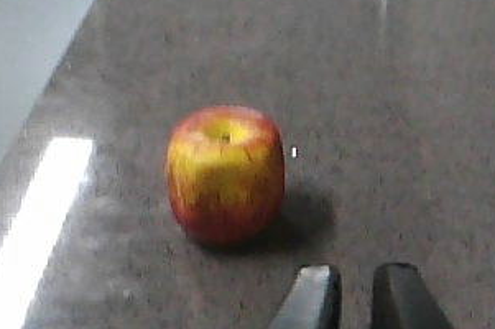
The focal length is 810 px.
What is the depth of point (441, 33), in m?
0.72
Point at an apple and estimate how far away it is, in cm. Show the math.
Position in the image: (226, 147)
Opposite edges: (225, 106), (225, 244)
Apparent span = 244 - 106 = 138 px
Real span ~ 8.0 cm
Distance from the camera = focal length * real span / apparent span = 810 * 8.0 / 138 = 47.0 cm
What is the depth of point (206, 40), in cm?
68.7
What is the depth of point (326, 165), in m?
0.54
